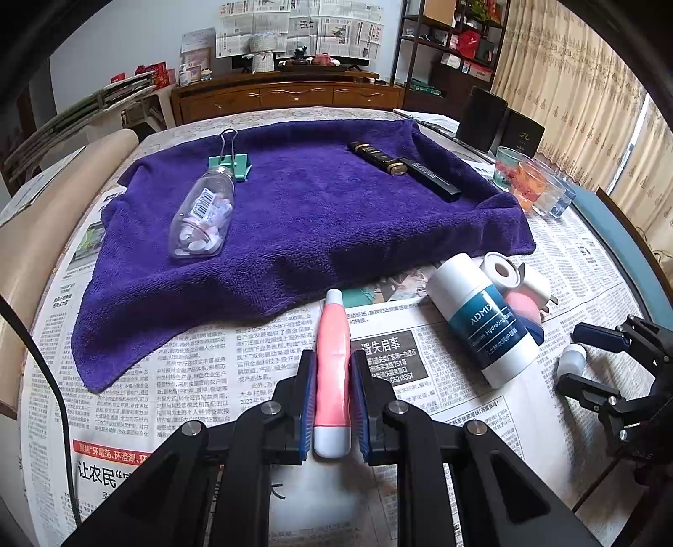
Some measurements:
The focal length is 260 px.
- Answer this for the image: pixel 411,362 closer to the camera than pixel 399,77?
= yes
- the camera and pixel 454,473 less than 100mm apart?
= yes
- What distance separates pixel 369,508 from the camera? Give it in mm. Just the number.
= 86
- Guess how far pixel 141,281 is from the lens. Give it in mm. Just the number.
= 105
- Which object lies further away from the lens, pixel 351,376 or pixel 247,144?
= pixel 247,144
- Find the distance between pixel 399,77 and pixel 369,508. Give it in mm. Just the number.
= 2687
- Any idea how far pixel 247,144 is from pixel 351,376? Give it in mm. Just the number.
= 262
